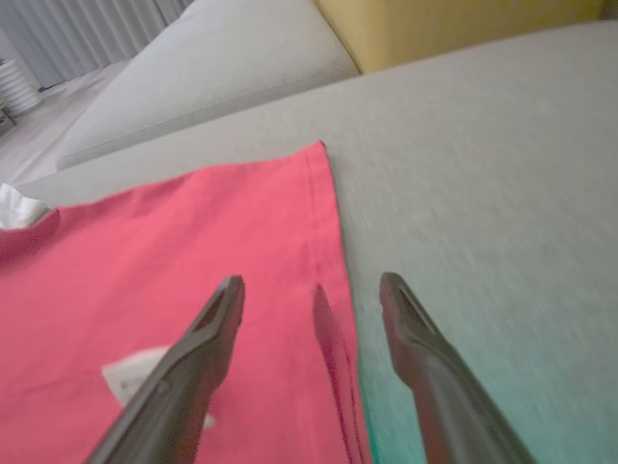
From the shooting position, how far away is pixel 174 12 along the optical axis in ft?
10.383

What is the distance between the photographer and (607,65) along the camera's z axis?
24.5 centimetres

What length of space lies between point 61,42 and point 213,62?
3.682m

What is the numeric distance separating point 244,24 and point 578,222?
32.27 inches

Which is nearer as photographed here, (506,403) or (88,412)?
(506,403)

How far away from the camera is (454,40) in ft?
1.462

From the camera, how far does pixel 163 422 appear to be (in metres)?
0.059

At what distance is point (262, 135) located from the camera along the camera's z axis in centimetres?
28.2

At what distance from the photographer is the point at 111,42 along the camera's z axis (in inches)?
127.89

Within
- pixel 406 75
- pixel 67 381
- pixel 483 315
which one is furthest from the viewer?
pixel 406 75

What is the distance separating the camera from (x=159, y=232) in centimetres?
20.6

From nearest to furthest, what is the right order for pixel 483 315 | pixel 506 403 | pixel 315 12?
pixel 506 403 → pixel 483 315 → pixel 315 12

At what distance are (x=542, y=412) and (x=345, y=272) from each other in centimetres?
8.5

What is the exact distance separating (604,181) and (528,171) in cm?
3.3

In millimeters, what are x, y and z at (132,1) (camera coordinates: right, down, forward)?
(-1566, -2045, 3072)

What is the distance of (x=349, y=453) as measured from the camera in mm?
103

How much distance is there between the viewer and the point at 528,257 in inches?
5.53

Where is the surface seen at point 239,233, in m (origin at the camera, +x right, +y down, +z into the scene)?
(-0.040, 0.001, 0.194)

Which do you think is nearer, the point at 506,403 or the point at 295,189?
the point at 506,403

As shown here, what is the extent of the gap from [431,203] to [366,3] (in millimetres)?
415

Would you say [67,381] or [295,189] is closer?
[67,381]

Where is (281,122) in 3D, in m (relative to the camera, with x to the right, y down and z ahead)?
(-0.024, -0.093, 0.297)

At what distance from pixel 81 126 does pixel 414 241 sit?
66.7cm
